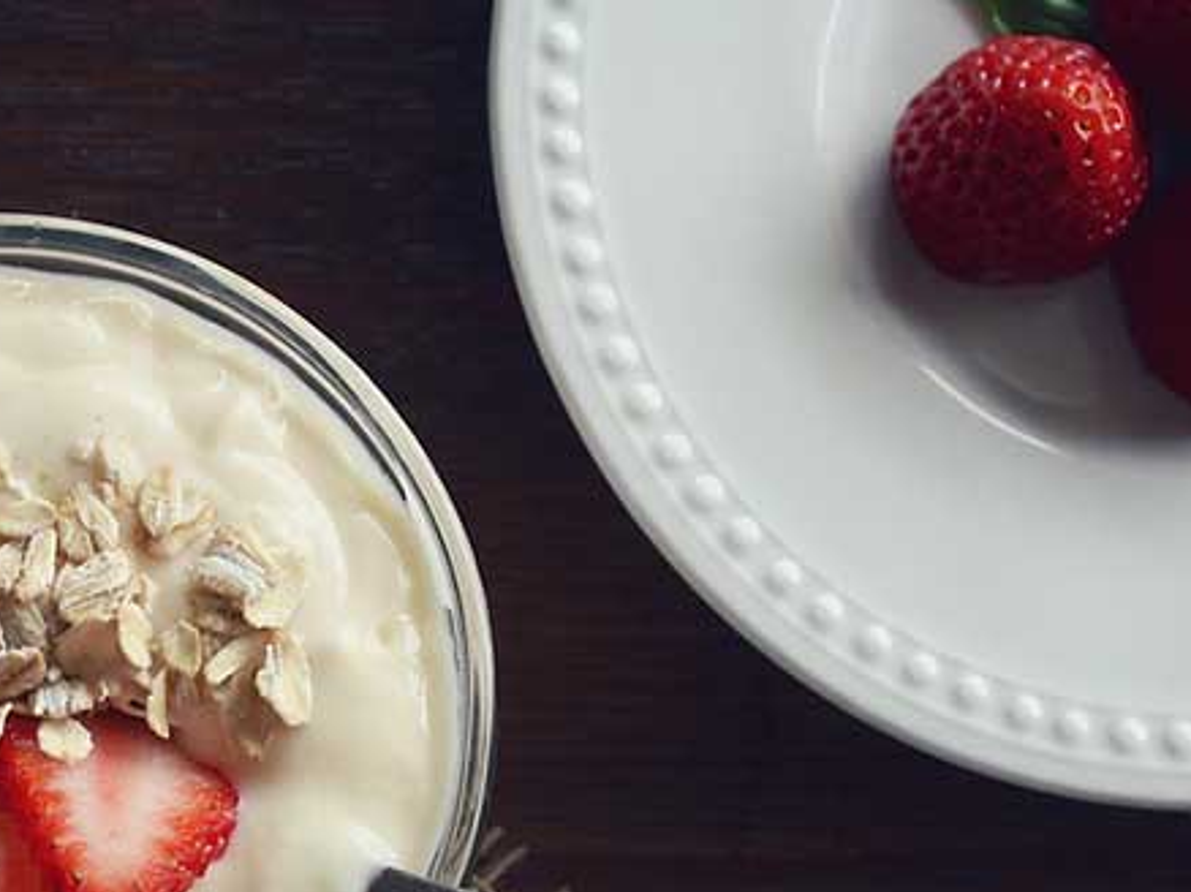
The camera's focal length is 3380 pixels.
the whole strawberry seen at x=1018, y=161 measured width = 1.3 in
